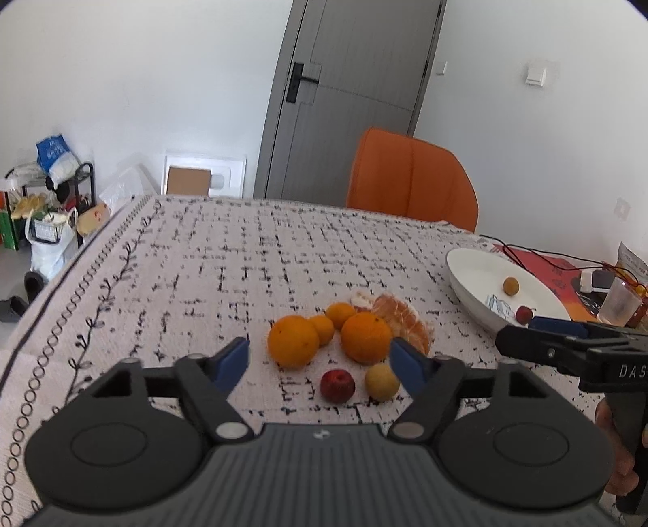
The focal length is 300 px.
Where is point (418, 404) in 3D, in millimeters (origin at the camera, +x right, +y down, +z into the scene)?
(25, 34, 70)

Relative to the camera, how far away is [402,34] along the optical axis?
1326 mm

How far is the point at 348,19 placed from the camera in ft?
4.036

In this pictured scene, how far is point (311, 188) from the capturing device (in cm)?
173.4

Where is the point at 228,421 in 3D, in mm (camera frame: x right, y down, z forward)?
(-22, 35, 62)

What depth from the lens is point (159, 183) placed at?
1.492 meters

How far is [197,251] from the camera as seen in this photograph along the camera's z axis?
317mm

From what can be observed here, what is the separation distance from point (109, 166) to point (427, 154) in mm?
1655

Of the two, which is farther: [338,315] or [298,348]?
[338,315]

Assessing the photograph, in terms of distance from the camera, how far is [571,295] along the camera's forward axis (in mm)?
504

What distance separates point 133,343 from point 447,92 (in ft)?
5.822

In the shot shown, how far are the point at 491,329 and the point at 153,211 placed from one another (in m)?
0.462

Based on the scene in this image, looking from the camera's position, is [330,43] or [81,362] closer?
[81,362]

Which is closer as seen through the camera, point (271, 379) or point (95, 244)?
point (271, 379)

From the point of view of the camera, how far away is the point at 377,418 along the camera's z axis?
0.629ft

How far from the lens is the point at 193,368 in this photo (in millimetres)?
86

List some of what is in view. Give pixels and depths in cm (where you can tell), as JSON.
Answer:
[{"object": "yellow fruit", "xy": [382, 382], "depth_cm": 20.0}, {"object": "red mat", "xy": [543, 264], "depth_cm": 62.1}, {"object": "plastic cup", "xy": [618, 302]}, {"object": "red fruit", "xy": [337, 385], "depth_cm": 19.3}, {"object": "plate", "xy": [466, 276]}, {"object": "orange chair", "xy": [409, 178], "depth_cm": 85.1}]

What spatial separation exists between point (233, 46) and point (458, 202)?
4.430 ft
